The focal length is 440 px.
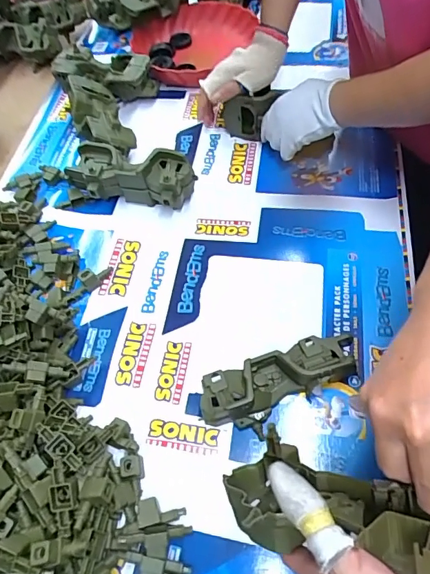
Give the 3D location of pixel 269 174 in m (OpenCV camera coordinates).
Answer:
(0.084, -0.176, 0.685)

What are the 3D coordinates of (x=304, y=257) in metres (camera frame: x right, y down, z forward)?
(0.120, -0.040, 0.593)

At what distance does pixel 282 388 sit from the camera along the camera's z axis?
48.7 cm

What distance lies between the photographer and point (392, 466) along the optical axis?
0.261m

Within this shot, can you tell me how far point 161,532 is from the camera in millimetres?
408

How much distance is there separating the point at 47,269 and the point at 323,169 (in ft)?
1.405

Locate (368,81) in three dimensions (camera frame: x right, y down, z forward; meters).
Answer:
(0.186, -0.249, 0.534)

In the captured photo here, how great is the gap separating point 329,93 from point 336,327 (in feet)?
1.005

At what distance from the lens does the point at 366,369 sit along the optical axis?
50.2cm

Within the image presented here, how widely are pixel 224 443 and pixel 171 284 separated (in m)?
0.216

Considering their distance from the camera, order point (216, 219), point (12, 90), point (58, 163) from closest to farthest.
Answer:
point (216, 219) < point (58, 163) < point (12, 90)

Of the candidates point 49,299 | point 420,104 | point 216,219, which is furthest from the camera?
point 216,219

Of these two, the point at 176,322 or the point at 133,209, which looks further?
the point at 133,209

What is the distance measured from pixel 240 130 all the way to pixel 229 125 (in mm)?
24

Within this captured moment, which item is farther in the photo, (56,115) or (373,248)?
(56,115)

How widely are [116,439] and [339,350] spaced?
10.18 inches

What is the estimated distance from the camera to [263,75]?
2.124 feet

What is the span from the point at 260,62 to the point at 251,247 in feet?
0.907

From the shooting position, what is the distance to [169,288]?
22.71 inches

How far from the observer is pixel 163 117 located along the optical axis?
2.519 ft

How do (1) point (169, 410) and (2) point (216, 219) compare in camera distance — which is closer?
(1) point (169, 410)

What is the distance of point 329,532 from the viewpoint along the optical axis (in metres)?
0.257

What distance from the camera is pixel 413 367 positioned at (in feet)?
0.823
